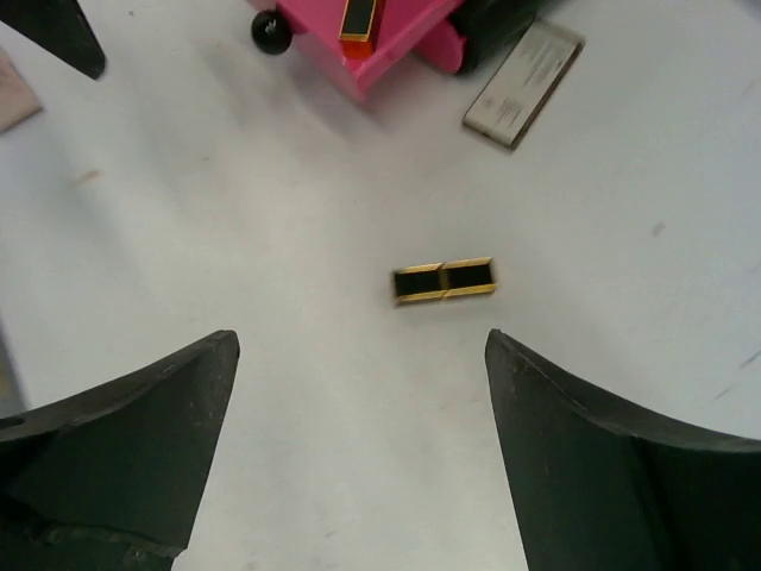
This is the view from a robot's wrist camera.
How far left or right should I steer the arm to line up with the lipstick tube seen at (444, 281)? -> The horizontal offset in the image from the tool tip to the lipstick tube seen at (444, 281) is 2.0 inches to the right.
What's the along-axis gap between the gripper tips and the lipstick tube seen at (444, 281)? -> The approach-axis offset between the TCP and the lipstick tube seen at (444, 281) is 5.3 inches.
